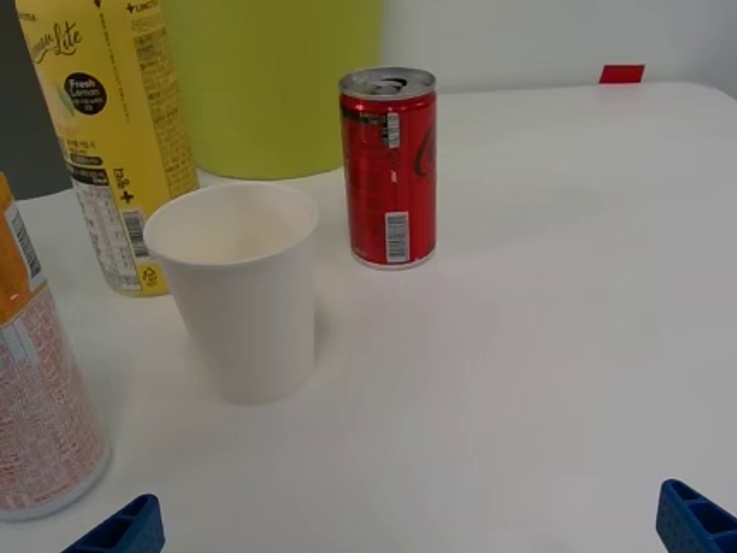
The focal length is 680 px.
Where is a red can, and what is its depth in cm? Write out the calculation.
Location: (390, 166)
Edge pixels: (388, 68), (388, 267)
Size in the image = 267 − 68 = 199 px
Actual size ≈ 11.1 cm
Distance = focal length × actual size / size in the image = 680 × 11.1 / 199 = 37.9 cm
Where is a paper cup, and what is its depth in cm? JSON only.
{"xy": [240, 285], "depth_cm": 26.3}
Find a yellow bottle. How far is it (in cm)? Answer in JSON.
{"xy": [95, 85], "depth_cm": 31.0}
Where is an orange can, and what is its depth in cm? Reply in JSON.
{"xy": [40, 362], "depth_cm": 22.8}
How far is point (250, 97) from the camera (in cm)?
46.5
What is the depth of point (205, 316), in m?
0.276
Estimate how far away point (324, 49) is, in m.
0.465
